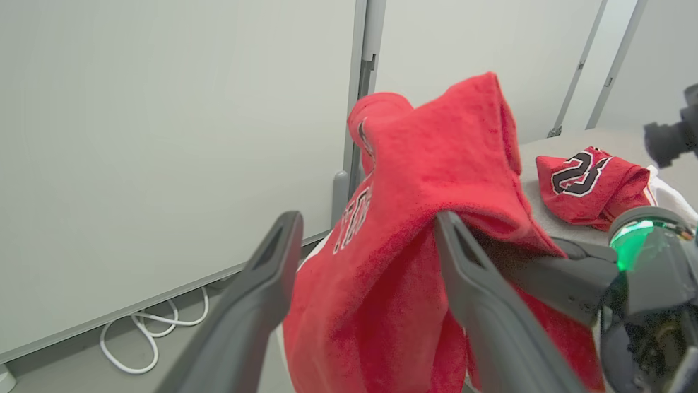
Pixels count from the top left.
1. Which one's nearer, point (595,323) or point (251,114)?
Point (595,323) is in front.
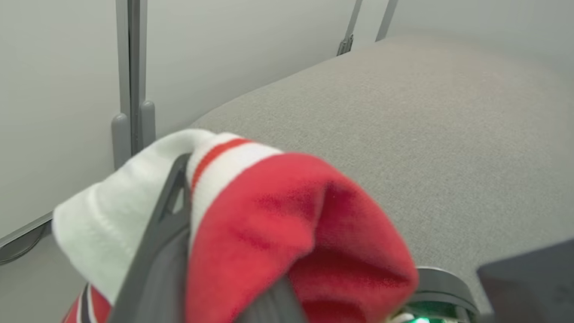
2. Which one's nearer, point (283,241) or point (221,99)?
Point (283,241) is in front.
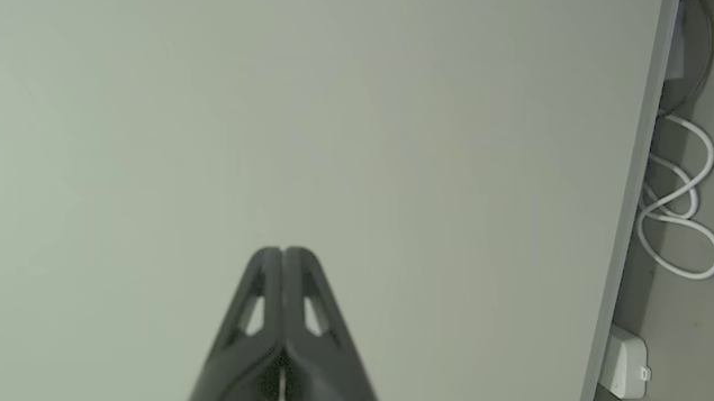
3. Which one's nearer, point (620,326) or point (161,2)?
Point (161,2) is in front.
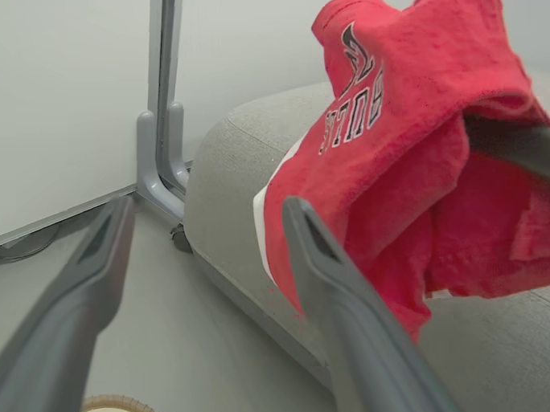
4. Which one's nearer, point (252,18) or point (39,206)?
Point (39,206) is in front.
